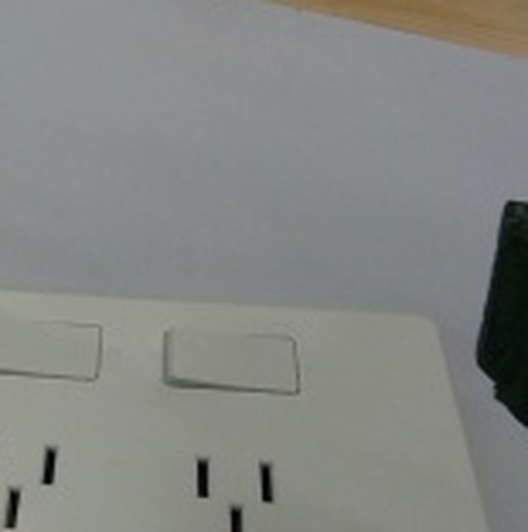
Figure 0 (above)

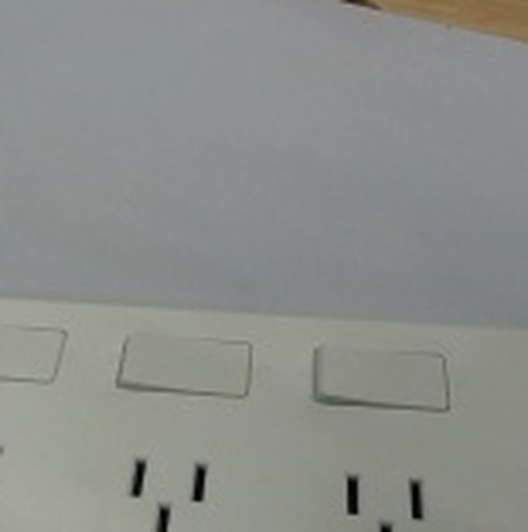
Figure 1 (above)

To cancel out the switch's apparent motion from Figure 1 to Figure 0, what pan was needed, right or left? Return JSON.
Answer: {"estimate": "left"}
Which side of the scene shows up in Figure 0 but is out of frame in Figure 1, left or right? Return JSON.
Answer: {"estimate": "right"}
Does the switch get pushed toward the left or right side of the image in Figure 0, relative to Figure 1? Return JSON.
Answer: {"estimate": "left"}
